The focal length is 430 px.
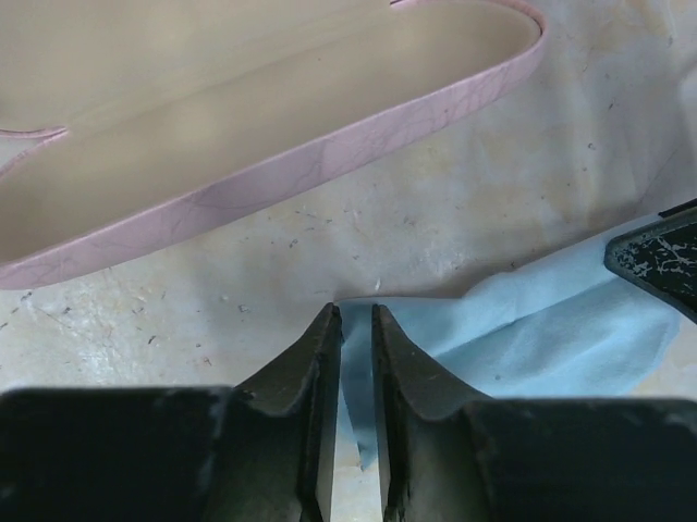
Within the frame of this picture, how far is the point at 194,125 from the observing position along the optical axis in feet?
0.458

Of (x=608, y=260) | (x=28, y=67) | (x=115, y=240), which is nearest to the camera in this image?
(x=115, y=240)

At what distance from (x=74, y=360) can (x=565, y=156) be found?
0.620 feet

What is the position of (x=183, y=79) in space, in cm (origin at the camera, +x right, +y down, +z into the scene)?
(-5.6, -5.9, 13.8)

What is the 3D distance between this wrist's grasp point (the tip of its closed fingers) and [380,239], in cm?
2.8

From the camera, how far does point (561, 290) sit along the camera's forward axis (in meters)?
0.159

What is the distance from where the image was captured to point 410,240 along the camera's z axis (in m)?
0.153

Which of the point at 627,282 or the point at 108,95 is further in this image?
the point at 627,282

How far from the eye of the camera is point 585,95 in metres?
0.156

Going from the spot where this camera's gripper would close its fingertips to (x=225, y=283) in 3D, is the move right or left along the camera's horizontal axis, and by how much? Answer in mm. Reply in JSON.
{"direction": "left", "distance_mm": 45}

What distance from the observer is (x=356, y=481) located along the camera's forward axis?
0.526ft

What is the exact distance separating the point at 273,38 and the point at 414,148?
0.060 m

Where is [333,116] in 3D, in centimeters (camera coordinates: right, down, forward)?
(-0.7, -5.0, 14.5)

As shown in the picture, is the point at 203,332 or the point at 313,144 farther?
the point at 203,332

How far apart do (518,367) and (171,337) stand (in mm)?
126

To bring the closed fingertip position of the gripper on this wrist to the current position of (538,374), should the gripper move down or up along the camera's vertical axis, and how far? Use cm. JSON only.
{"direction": "down", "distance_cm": 2.4}

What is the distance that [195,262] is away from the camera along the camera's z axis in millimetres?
144

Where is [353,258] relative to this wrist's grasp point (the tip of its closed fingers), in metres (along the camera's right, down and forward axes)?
(-0.001, -0.020, 0.002)

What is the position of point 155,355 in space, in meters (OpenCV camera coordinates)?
(-0.069, 0.032, 0.146)

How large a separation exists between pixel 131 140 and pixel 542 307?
0.156 m

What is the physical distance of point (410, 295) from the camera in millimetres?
155

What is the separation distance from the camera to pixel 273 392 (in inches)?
3.02

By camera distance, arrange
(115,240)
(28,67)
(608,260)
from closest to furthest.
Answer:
(115,240) < (28,67) < (608,260)

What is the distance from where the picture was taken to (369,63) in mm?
145

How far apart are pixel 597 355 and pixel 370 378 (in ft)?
0.294

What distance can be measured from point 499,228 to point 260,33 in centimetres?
10.7
